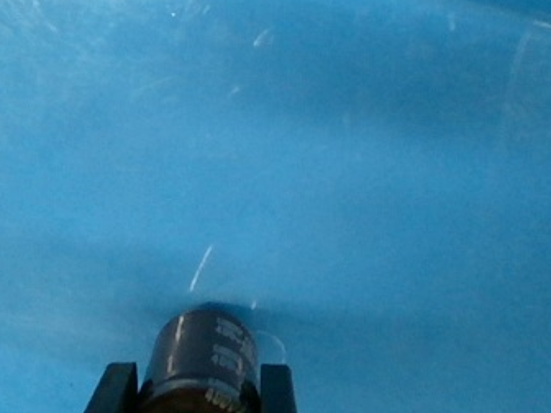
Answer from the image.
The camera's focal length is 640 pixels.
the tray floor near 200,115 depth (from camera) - 168 mm
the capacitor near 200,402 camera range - 137 mm
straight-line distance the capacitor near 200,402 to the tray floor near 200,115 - 73 mm
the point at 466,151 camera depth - 168 mm
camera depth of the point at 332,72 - 163 mm
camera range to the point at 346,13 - 158 mm
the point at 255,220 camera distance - 177 mm
